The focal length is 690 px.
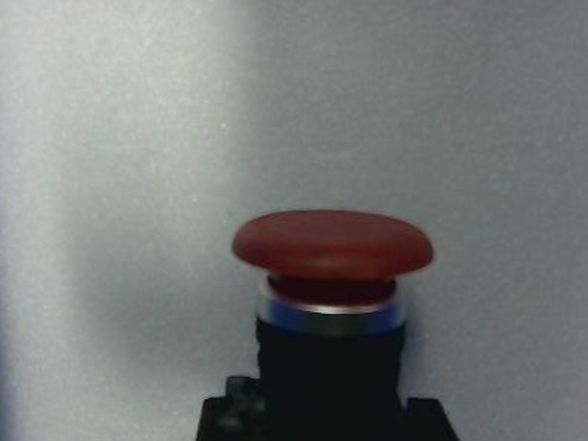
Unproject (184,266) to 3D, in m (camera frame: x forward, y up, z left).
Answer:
(0.166, -0.011, 0.026)

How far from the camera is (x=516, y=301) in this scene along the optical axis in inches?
6.64

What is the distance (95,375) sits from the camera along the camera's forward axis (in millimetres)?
170

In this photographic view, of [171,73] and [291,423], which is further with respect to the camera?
[171,73]

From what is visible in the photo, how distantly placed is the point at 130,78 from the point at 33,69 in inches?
0.88

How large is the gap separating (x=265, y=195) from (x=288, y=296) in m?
0.032

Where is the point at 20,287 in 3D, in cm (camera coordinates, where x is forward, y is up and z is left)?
(16.6, -1.6, 6.6)

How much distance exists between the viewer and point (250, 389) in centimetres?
15.2

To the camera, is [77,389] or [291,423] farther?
[77,389]

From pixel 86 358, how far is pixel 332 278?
7.0 centimetres

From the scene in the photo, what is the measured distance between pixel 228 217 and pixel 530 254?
0.072 m

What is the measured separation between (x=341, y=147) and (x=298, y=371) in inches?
2.10

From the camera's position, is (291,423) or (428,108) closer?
(291,423)

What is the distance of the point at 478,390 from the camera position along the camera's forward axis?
17.2 cm

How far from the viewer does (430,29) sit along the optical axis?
0.157 m

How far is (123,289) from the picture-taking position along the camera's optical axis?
0.167 m

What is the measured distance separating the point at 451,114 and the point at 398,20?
0.081 ft

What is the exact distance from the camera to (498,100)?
16.0cm

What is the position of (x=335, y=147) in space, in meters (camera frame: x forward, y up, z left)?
(0.162, 0.017, -0.010)

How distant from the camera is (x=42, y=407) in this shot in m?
0.171

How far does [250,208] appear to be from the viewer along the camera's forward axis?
164 millimetres
